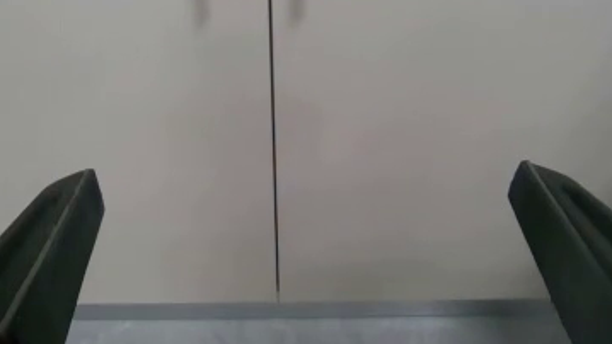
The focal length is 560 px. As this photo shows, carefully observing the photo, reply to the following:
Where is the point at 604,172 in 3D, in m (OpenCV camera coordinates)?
(0.325, 0.002, 0.626)

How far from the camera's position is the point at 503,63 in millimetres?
528

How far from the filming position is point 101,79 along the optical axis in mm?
513

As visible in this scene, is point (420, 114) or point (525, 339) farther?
point (525, 339)

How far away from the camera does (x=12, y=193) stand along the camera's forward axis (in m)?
0.597

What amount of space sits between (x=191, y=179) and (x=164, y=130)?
0.230 ft

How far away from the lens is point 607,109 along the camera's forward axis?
56.9 centimetres

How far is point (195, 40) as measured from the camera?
49.3cm

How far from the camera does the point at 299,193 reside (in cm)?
62.3

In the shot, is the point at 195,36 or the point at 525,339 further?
the point at 525,339

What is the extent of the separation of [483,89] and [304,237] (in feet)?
0.873

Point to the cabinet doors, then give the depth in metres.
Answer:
[261,99], 0.537 metres

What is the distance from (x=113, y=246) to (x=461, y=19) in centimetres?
46.3

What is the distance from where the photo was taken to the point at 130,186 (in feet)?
1.978

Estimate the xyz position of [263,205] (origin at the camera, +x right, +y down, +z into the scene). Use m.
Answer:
(-0.050, 0.038, 0.632)

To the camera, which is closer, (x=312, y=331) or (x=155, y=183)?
(x=155, y=183)

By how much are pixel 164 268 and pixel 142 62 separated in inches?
11.81

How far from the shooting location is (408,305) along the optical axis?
86.6cm
